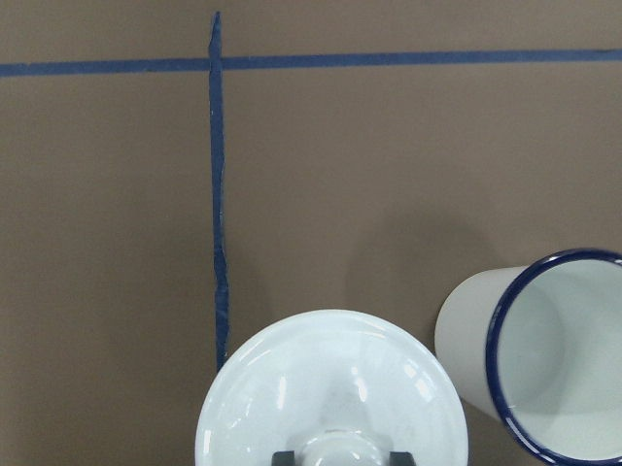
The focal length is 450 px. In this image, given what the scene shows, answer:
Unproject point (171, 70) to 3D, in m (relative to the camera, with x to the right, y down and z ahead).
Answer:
(-0.100, -0.119, 0.324)

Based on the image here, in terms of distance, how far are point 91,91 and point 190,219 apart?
0.116 meters

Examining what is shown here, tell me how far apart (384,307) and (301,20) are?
0.720 feet

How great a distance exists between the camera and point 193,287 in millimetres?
311

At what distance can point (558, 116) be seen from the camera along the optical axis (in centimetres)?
34.3

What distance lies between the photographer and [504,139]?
1.107 feet

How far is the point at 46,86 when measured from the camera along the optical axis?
31.8cm

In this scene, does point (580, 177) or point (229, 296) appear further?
point (580, 177)

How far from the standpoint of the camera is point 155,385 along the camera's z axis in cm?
30.3

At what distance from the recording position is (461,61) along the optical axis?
341 mm

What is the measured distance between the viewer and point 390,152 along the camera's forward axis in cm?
33.0

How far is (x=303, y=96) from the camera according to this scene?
33.0cm

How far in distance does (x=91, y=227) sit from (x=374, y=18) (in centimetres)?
25.6

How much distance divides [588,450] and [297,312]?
182 mm

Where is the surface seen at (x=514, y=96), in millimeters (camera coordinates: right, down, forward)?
(154, -105, 342)

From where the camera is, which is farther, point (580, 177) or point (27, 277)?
point (580, 177)

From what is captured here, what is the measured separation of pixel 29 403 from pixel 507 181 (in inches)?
14.44

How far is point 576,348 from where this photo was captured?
30.1 centimetres

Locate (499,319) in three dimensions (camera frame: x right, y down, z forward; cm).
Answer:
(9.3, 4.2, 22.2)

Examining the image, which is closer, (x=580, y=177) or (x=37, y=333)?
(x=37, y=333)

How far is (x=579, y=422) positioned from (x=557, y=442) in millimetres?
44
